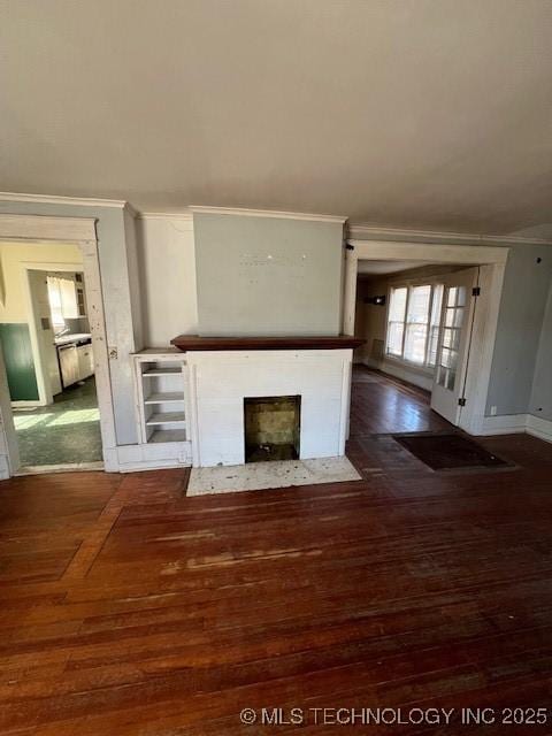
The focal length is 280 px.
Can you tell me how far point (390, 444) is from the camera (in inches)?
130

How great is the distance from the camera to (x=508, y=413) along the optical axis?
12.0 feet

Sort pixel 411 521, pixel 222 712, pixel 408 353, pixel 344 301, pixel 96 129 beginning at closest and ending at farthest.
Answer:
pixel 222 712 → pixel 96 129 → pixel 411 521 → pixel 344 301 → pixel 408 353

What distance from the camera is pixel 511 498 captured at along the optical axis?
2.37 metres

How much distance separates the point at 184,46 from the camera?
986mm

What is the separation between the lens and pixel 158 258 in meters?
2.78

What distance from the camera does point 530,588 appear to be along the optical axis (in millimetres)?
1602

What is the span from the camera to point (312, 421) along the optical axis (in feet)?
9.50

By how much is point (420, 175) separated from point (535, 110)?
644mm

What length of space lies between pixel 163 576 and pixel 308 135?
8.42 feet

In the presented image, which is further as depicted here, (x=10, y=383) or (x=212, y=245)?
(x=10, y=383)

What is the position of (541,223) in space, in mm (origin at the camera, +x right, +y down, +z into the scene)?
(2654, -1445, 2836)

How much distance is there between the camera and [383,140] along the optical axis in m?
1.50

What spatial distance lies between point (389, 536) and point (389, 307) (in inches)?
226

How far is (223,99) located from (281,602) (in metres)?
2.44

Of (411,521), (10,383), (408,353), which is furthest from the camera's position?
(408,353)

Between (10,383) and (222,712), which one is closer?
(222,712)

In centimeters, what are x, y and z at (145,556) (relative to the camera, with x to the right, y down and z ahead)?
(-83, 119, 179)

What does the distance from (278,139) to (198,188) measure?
2.81 feet

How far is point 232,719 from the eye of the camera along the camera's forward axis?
106 cm

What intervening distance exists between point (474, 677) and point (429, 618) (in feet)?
0.81

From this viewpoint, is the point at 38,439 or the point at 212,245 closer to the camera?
the point at 212,245

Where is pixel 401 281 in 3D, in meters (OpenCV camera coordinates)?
(2.74, -1.89, 6.17)
